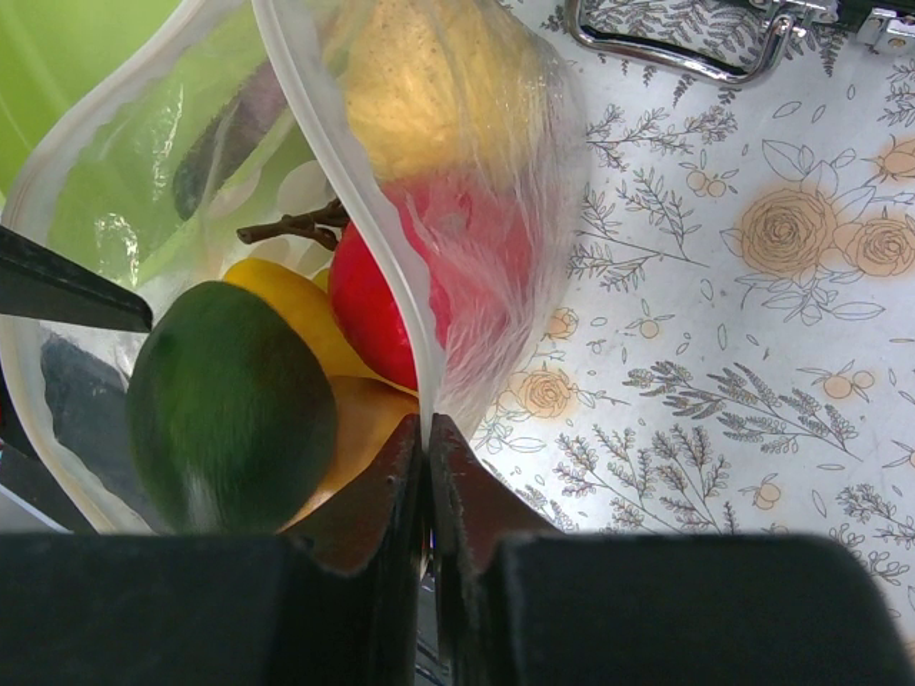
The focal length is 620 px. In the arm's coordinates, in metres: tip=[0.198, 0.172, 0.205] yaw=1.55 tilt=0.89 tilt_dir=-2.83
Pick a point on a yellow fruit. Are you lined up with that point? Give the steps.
Yellow fruit: pixel (296, 299)
Where the gripper would land if it went straight down: (569, 366)
Gap right in the picture ~ -0.064 m
Gap up in the picture ~ 0.033 m
Picture right, in the arm's axes = (cos(yaw), sin(yaw)) = (cos(1.55), sin(1.55)) = (0.021, 1.000)
Picture up, in the arm's axes = (-sin(yaw), cos(yaw)) = (-1.000, 0.021)
Move = gap right * picture right + gap up * picture up = -0.064 * (0.021, 1.000) + 0.033 * (-1.000, 0.021) = (-0.034, -0.063) m
New position = tip + move = (0.198, 0.172) + (-0.034, -0.063) = (0.164, 0.109) m
Distance to move = sqrt((-0.034)**2 + (-0.063)**2) = 0.072 m
Lined up (within 0.02 m)? 0.072 >= 0.02, so no
